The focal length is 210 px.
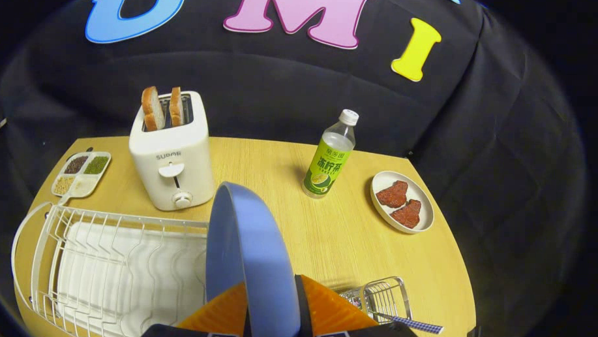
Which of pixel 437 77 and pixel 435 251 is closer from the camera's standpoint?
pixel 435 251

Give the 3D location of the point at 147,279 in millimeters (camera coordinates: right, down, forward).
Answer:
(-213, 172, 204)

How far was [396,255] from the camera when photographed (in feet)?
1.208

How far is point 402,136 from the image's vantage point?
2.624 feet

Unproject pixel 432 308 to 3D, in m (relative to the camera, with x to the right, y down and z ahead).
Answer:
(0.288, 0.309, 0.276)

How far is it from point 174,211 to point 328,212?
0.958 feet

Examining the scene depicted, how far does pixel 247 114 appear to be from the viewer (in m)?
0.561

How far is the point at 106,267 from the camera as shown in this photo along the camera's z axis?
187 mm

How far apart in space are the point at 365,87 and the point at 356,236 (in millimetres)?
486

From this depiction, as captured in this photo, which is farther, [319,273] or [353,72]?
[353,72]

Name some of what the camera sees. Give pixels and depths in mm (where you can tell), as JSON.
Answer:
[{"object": "white wire dish rack", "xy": [118, 270]}, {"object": "green-labelled bottle", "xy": [328, 157], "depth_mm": 363}, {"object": "wooden table", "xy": [340, 237], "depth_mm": 374}, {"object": "blue plate", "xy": [248, 256], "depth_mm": 92}, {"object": "small wire basket", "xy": [384, 298]}, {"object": "white toaster", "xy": [171, 159], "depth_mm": 243}]

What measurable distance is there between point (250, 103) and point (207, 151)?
30.7 cm

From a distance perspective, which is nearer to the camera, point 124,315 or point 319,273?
point 124,315

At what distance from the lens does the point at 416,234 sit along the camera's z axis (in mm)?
425

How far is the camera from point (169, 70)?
397 millimetres

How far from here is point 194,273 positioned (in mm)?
238

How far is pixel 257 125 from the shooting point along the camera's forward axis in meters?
0.595

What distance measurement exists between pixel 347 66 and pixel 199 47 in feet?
1.258
